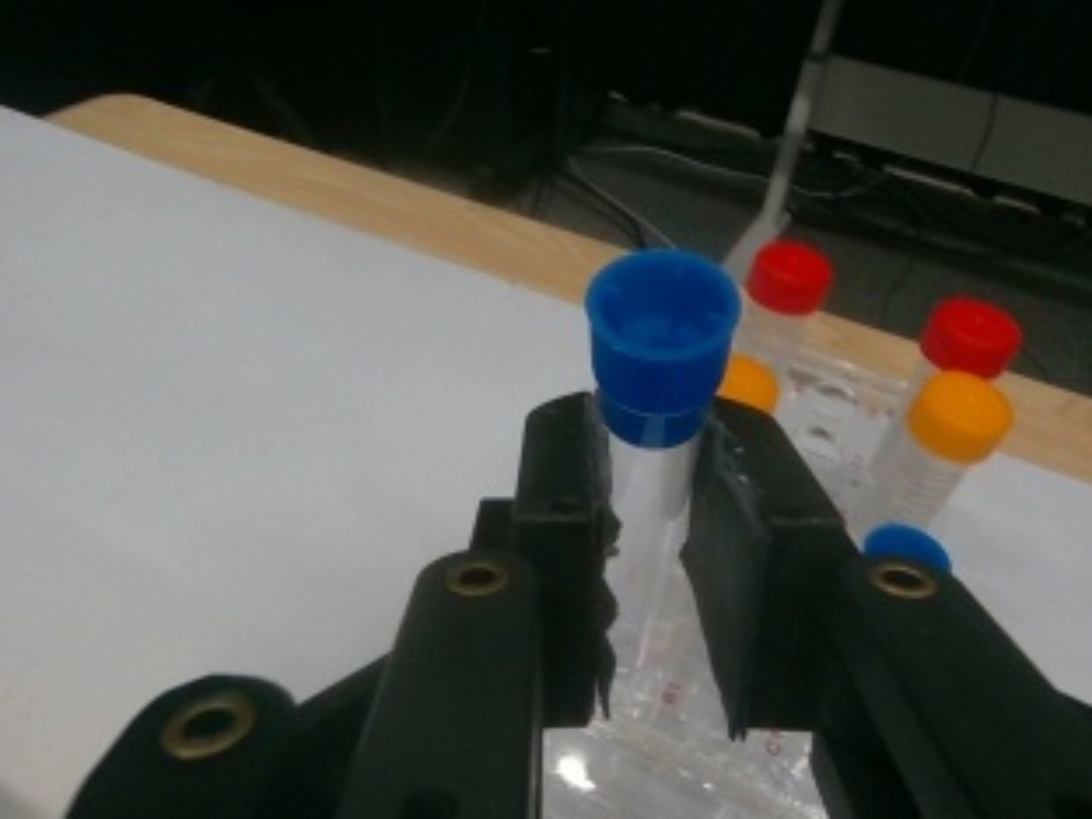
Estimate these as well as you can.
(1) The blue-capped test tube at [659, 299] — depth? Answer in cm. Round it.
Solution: About 7 cm
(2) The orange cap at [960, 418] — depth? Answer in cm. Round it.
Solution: About 17 cm
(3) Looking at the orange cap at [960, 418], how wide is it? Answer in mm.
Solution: About 19 mm
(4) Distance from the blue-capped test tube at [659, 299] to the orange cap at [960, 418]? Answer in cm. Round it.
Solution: About 13 cm
